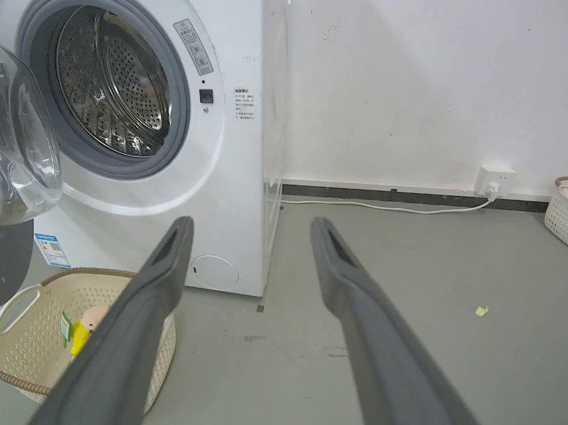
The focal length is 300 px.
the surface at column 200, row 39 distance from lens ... 42.1 cm.
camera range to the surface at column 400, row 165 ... 105.9 cm.
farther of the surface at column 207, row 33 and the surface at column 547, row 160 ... The surface at column 547, row 160.
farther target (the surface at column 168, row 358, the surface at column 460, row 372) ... The surface at column 460, row 372.
